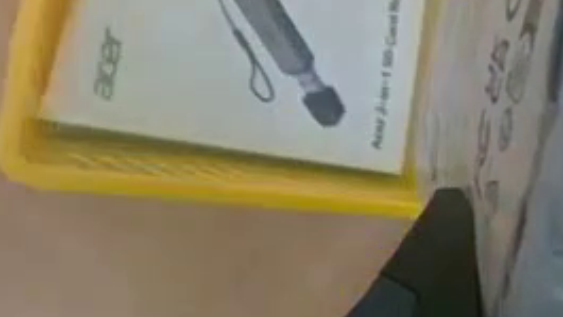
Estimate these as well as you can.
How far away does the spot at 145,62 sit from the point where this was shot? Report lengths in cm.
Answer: I'd say 20.8 cm.
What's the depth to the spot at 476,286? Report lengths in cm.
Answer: Around 7.2 cm.
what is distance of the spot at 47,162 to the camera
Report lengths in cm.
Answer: The camera is 16.3 cm from the spot at 47,162.
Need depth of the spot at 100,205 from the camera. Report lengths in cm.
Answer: It's 22.1 cm away.
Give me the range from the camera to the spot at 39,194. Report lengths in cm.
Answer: Estimated at 21.4 cm.
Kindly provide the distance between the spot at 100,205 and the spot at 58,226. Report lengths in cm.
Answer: The distance is about 1.3 cm.
